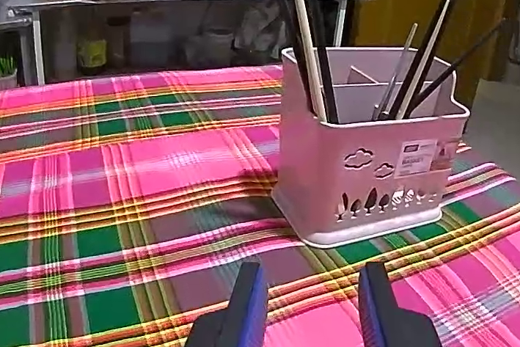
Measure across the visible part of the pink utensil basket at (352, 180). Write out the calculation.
True size ≈ 17.8 cm
Opposite edges: (365, 239), (378, 47)
Size in the image = √((378 − 365)² + (239 − 47)²) = 192 px
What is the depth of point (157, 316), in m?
0.28
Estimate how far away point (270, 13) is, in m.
1.68
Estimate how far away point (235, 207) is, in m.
0.39
